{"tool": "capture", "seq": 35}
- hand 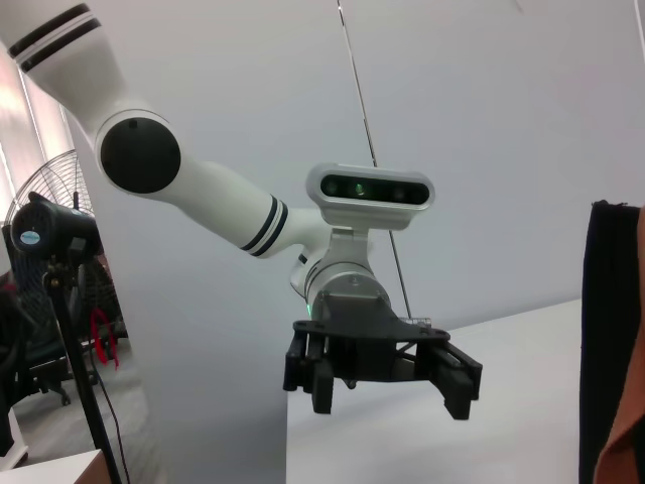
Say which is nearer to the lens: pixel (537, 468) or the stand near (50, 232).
Pixel (537, 468).
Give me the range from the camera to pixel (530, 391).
614 mm.
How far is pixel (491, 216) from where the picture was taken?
881 mm.
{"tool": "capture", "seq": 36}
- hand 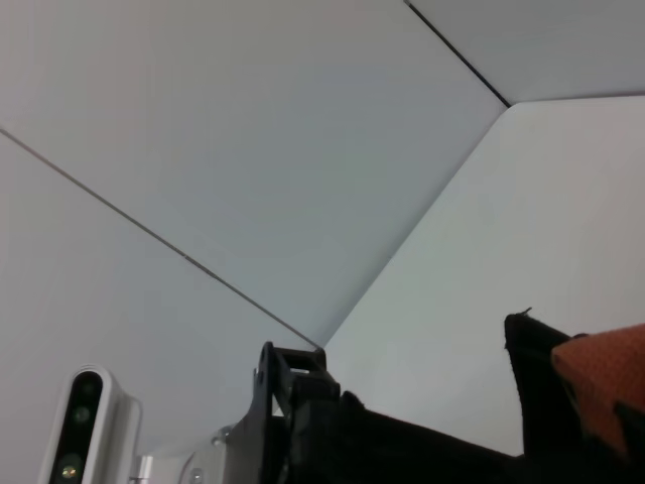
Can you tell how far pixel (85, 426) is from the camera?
300 mm.
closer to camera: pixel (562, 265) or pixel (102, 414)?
Pixel (102, 414).
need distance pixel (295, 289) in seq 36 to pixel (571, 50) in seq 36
417 mm.
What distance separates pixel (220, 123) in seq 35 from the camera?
856 mm.
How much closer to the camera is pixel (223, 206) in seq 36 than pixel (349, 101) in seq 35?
124 mm.
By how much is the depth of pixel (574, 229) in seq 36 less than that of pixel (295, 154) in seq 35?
320 mm.
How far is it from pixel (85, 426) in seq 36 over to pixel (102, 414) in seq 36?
9 mm.
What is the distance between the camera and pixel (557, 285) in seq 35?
892 mm.
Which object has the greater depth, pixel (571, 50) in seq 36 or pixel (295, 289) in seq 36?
Pixel (295, 289) in seq 36.
